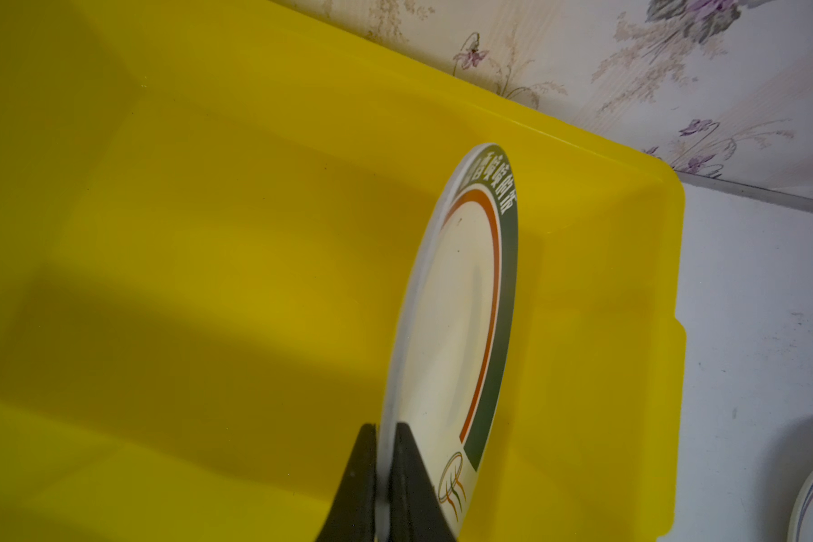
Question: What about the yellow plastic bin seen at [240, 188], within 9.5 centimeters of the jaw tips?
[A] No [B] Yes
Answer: A

